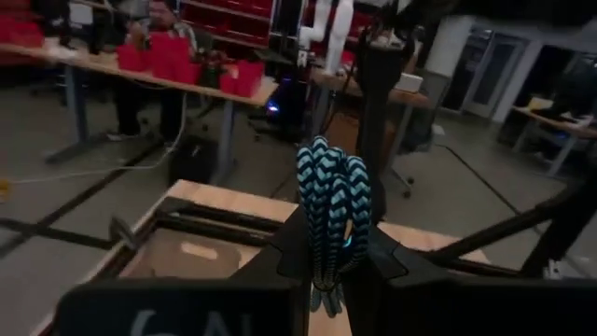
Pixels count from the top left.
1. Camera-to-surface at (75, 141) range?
Its depth is about 260 cm.
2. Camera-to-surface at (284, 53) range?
Its depth is about 368 cm.
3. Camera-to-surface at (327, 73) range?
Its depth is about 193 cm.
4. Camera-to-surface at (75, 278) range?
Its depth is about 143 cm.
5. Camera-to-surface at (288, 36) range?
Its depth is about 396 cm.
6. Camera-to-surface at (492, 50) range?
Its depth is about 533 cm.
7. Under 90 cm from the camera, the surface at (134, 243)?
Yes.
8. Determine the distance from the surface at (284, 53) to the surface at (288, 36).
Somewhere around 43 cm.
